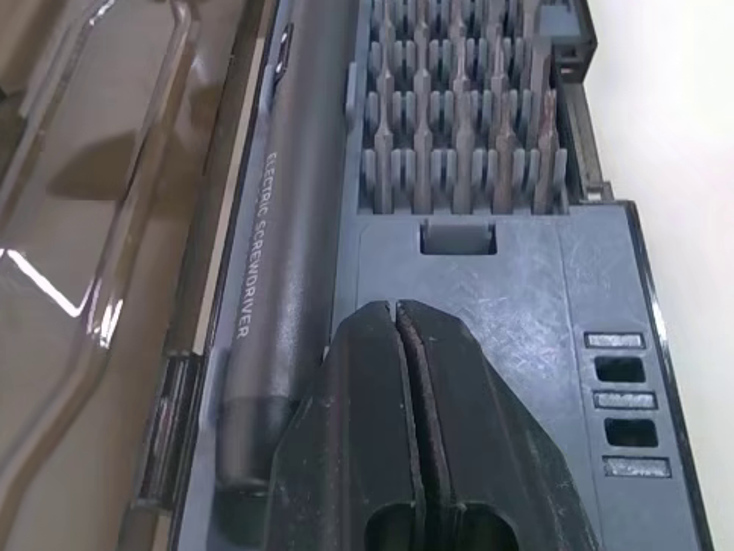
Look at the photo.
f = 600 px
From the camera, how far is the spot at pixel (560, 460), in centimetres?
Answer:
6.4 centimeters.
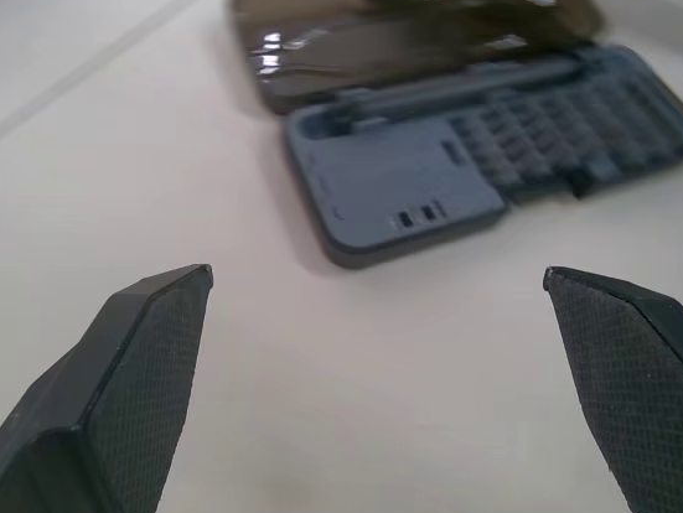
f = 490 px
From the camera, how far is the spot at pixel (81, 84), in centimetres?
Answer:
23.6 centimeters.
